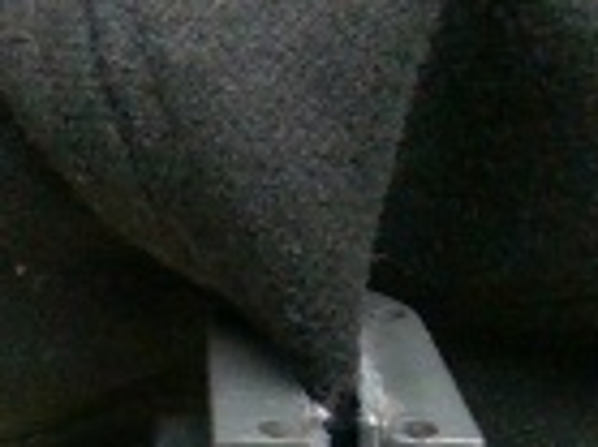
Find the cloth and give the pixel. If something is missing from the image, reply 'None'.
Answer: column 346, row 66
